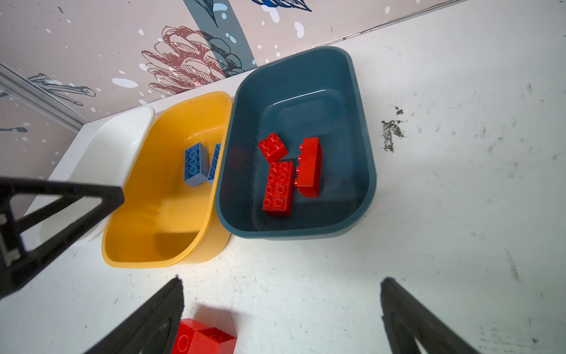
Query: Is the red lego at (307, 182) on the right-hand or left-hand side of the red square at (213, 341) in this picture? Return JSON.
Result: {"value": "right"}
Query: Which vertical direction in the frame gets the red square at (213, 341) over to the red lego at (307, 182)? Return JSON.
Result: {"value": "up"}
